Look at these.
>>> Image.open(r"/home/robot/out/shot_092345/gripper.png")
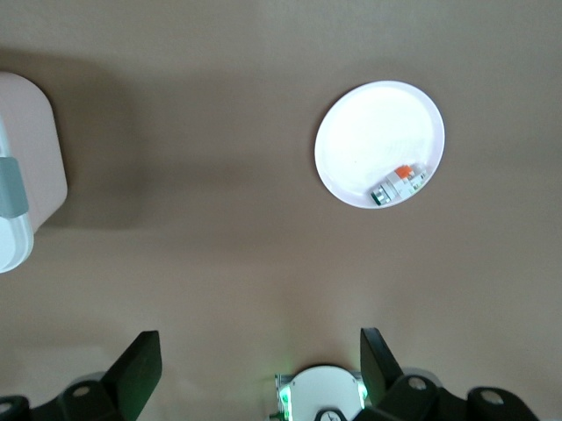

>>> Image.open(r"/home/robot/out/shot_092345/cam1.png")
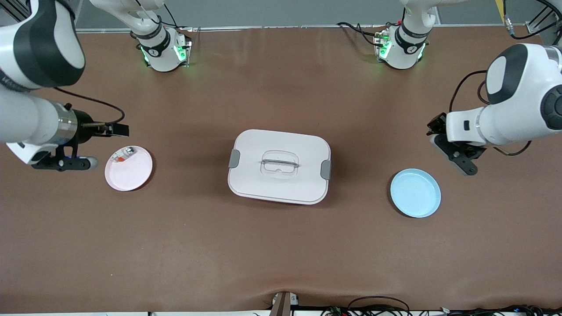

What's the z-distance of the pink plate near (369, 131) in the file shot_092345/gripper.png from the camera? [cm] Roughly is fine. 49 centimeters
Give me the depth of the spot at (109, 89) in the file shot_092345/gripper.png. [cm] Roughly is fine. 46 centimeters
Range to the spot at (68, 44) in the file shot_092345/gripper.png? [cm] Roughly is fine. 43 centimeters
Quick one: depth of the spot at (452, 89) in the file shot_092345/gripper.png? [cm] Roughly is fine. 47 centimeters
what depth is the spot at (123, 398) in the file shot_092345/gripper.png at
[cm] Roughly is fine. 12 centimeters
